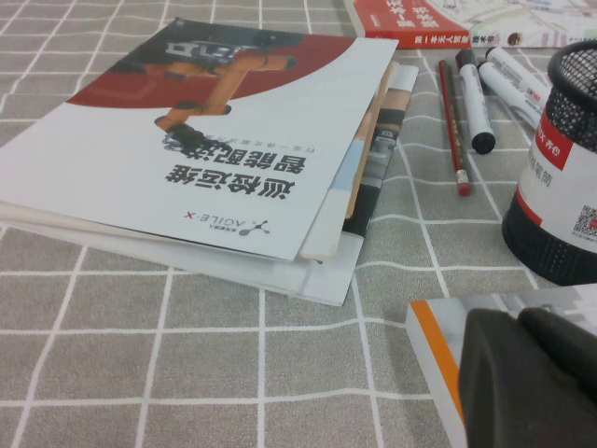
farther object (the surface at (249, 105) | the pen holder @ (560, 205)) ... surface at (249, 105)
point-to-point distance the surface at (482, 410)–the pen holder @ (560, 205) (mm) ... 201
camera depth of the surface at (38, 212) (mm) ... 319
